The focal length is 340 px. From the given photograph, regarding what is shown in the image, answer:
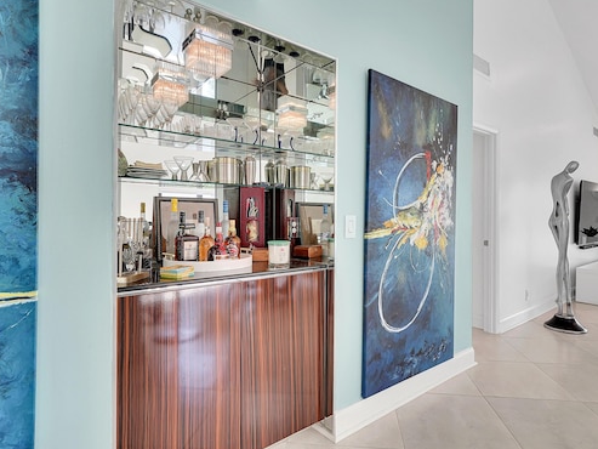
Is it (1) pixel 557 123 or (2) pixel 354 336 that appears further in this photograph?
(1) pixel 557 123

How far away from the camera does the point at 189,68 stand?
1.69 metres

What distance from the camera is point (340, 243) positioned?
195 centimetres

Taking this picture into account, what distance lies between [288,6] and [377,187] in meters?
1.10

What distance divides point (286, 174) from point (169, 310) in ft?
3.24

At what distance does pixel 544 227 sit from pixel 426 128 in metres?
3.19

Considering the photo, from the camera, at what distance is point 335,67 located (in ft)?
6.15

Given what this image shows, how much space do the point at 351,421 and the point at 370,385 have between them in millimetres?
230

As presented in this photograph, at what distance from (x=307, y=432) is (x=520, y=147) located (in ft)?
12.6

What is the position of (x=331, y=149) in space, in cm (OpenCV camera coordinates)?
(19, -43, 191)

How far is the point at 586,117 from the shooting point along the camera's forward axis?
5418 millimetres

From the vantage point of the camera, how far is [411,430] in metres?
2.04

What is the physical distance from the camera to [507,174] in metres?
3.70

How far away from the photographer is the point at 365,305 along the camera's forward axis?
2.05 m

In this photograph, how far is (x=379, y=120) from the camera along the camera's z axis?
202 cm

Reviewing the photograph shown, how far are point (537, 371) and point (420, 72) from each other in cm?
261

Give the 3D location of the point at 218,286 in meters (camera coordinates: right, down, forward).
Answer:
(-0.35, 0.28, 1.56)

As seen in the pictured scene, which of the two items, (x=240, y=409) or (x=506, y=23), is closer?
(x=240, y=409)

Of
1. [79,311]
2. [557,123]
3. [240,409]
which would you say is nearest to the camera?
[79,311]

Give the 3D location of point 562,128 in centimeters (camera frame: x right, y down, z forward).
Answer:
(387, -142, 471)

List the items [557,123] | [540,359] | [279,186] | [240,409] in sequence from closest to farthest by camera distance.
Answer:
[240,409]
[279,186]
[540,359]
[557,123]

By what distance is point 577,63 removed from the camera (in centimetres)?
501
